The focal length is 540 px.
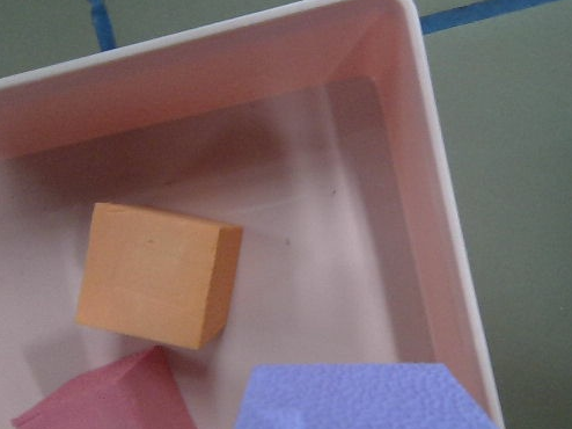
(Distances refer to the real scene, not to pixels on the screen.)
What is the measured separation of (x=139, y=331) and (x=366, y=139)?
161 mm

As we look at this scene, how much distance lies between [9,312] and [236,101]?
0.628 ft

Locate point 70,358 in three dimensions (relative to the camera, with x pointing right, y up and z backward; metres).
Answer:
(-0.133, -0.089, -0.334)

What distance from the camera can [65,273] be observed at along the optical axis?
332 mm

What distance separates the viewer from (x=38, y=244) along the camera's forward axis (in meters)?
0.33

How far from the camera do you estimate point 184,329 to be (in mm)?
262

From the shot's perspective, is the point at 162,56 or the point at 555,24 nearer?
the point at 162,56

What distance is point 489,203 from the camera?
302mm

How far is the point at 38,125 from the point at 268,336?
0.558 feet

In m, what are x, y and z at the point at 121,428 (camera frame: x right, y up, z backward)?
(-0.082, -0.107, -0.268)

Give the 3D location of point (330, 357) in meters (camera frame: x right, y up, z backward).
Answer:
(0.026, -0.085, -0.314)

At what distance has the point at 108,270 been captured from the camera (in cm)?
26.6

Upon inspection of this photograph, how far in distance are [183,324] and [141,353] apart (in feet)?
0.24

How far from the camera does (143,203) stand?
0.33 m

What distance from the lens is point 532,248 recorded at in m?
0.30

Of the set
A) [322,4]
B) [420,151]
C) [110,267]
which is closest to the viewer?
[322,4]

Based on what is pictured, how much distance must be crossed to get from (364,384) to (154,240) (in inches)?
7.07

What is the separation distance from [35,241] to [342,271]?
0.19 meters

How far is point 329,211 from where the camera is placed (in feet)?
1.02

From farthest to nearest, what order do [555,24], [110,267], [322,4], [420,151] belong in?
[555,24] > [110,267] > [420,151] > [322,4]

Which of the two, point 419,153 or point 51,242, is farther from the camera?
point 51,242

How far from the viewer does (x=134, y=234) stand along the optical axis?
10.39 inches
